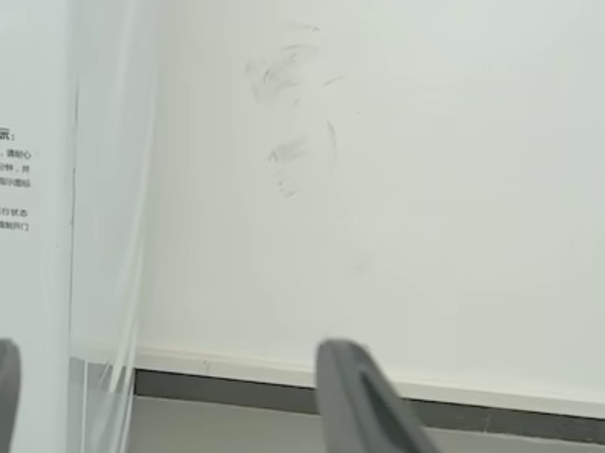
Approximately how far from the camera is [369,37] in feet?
3.06

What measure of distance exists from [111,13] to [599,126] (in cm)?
74.0

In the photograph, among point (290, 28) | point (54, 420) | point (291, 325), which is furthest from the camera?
point (291, 325)

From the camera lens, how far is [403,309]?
1042 millimetres

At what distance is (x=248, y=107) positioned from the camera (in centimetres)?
94.5

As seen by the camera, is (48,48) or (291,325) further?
(291,325)

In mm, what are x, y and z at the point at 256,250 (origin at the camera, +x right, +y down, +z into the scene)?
(-61, 30, 1003)

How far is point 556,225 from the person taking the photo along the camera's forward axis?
40.36 inches

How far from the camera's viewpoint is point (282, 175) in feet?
3.20

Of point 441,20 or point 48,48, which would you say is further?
point 441,20

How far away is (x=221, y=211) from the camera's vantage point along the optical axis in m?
0.98

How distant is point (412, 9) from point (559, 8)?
0.528ft

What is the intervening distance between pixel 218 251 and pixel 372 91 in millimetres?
272

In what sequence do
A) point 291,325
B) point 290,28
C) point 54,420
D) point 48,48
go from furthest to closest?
point 291,325, point 290,28, point 54,420, point 48,48

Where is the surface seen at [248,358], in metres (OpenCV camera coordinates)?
(-0.074, 0.183, 1.053)

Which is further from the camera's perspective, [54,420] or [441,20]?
[441,20]

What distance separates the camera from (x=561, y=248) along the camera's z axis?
3.395 feet

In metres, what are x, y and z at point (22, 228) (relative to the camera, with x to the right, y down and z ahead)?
(-0.127, 0.000, 0.332)

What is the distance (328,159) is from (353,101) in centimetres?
7.4

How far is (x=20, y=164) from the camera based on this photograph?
0.32m

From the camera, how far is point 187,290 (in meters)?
1.02

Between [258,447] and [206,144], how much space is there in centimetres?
40.1

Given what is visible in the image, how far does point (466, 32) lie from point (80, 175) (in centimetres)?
68.8
